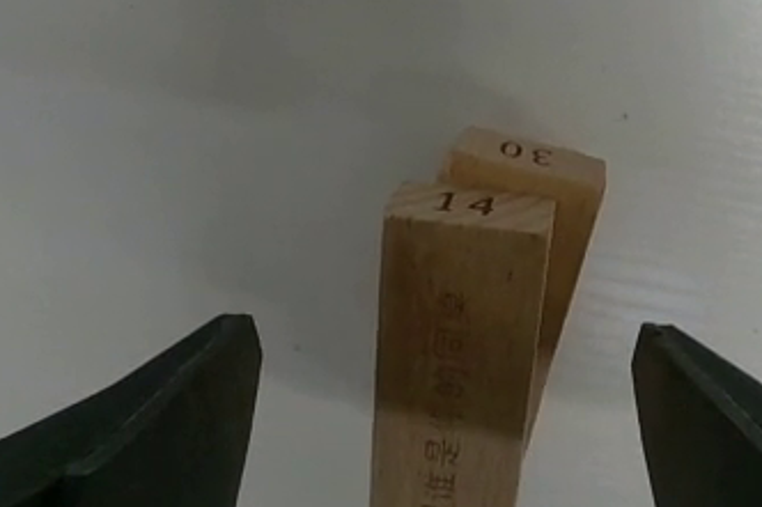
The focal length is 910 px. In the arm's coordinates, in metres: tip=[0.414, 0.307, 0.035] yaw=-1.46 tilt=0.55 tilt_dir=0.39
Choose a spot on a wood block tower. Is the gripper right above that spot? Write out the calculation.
Wood block tower: pixel (453, 455)
Going straight down, the gripper lands at: (438, 344)
Error right in the image: about 0.003 m
Error up in the image: about -0.014 m
Image right, in the arm's axes = (cos(yaw), sin(yaw)) = (cos(-1.46), sin(-1.46)) = (0.111, -0.994)
Image up, in the arm's axes = (-sin(yaw), cos(yaw)) = (0.994, 0.111)
Move = error right * image right + error up * image up = 0.003 * (0.111, -0.994) + (-0.014) * (0.994, 0.111) = (-0.014, -0.005) m
New position = tip + move = (0.414, 0.307) + (-0.014, -0.005) = (0.400, 0.302) m
Distance to move = sqrt((-0.014)^2 + (-0.005)^2) = 0.015 m
Lined up (within 0.02 m)? 0.015 < 0.02, so yes
